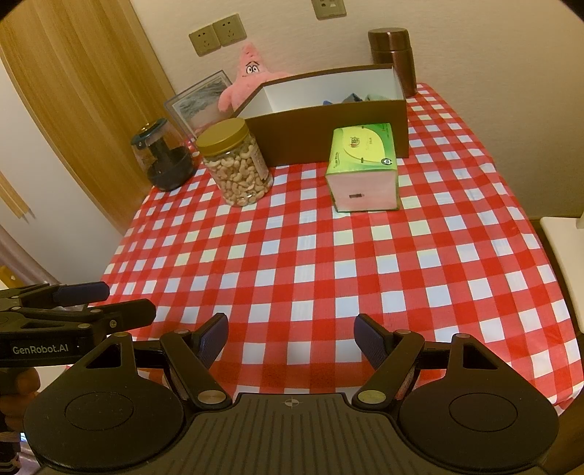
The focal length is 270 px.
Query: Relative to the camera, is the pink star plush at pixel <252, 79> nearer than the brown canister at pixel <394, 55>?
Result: no
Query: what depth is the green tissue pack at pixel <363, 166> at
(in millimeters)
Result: about 338 mm
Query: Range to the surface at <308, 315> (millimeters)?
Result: about 319 mm
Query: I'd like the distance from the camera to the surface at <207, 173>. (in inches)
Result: about 24.6 in
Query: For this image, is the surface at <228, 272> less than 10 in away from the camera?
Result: no
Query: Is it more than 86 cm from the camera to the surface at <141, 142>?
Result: no
